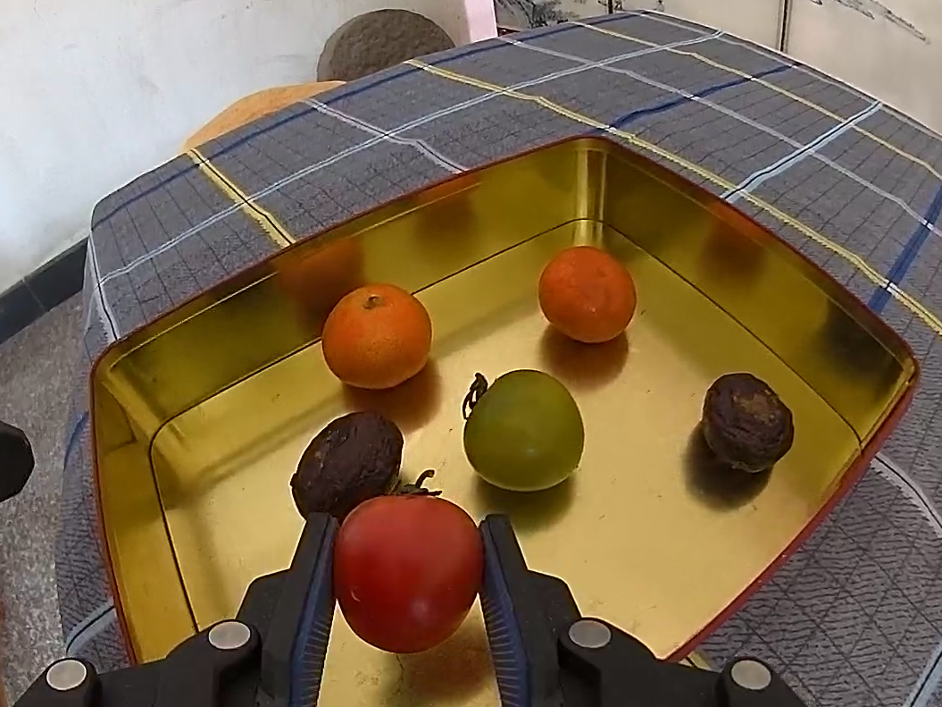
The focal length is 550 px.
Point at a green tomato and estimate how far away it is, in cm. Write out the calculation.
Pixel: (525, 422)
Opposite edges: (524, 370), (524, 491)
Size in the image = 491 - 370 = 121 px
True size: about 3.6 cm
Distance from the camera = focal length * true size / size in the image = 550 * 3.6 / 121 = 16.4 cm
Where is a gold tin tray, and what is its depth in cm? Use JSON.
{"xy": [208, 406], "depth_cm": 22.1}
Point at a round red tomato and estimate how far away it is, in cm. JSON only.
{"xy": [411, 551], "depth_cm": 10.2}
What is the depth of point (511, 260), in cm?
24.5
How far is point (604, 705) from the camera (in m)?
0.062
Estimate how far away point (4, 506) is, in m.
1.034
